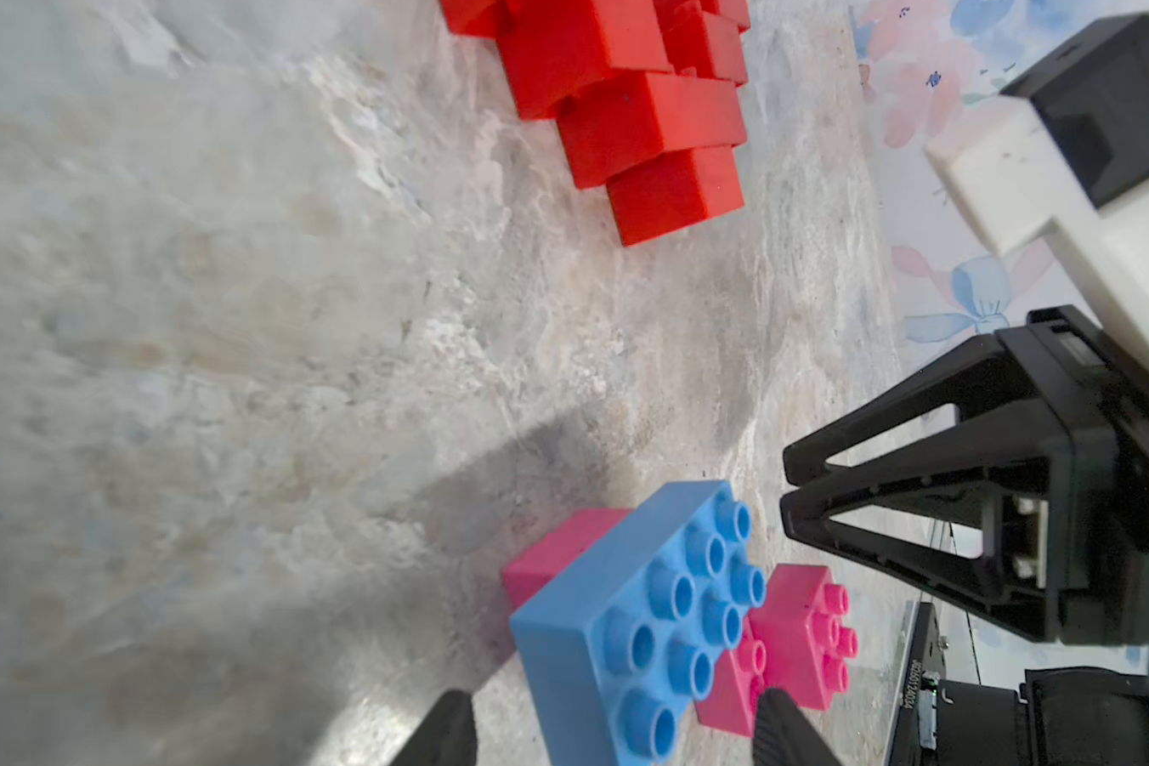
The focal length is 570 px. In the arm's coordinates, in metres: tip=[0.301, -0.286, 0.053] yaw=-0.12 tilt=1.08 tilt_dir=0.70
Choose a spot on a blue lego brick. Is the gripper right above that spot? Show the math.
Blue lego brick: at (636, 637)
Going straight down, the gripper lands at: (618, 709)
Gap right in the image ≈ 0.004 m
Gap up in the image ≈ 0.011 m
Image right, in the arm's axes = (cos(yaw), sin(yaw)) = (cos(-0.12), sin(-0.12)) = (0.993, -0.120)
Image up, in the arm's axes = (-sin(yaw), cos(yaw)) = (0.120, 0.993)
Move = gap right × image right + gap up × image up = 0.004 × (0.993, -0.120) + 0.011 × (0.120, 0.993) = (0.005, 0.010) m
New position = tip + move = (0.301, -0.286) + (0.005, 0.010) = (0.306, -0.276) m
Distance to move = √(0.005² + 0.010²) = 0.011 m
Lined up (within 0.02 m)? 0.011 < 0.02, so yes
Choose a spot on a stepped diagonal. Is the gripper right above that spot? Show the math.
Stepped diagonal: at (606, 70)
Going straight down, the gripper lands at: (618, 709)
Gap right in the image ≈ 0.007 m (measured in the arm's xy plane; from this camera angle, the point appears left of the landing spot)
Gap up in the image ≈ 0.126 m
Image right, in the arm's axes = (cos(yaw), sin(yaw)) = (cos(-0.12), sin(-0.12)) = (0.993, -0.120)
Image up, in the arm's axes = (-sin(yaw), cos(yaw)) = (0.120, 0.993)
Move = gap right × image right + gap up × image up = 0.007 × (0.993, -0.120) + 0.126 × (0.120, 0.993) = (0.022, 0.124) m
New position = tip + move = (0.301, -0.286) + (0.022, 0.124) = (0.323, -0.162) m
Distance to move = √(0.022² + 0.124²) = 0.126 m
Lined up (within 0.02 m)? 0.126 ≥ 0.02, so no
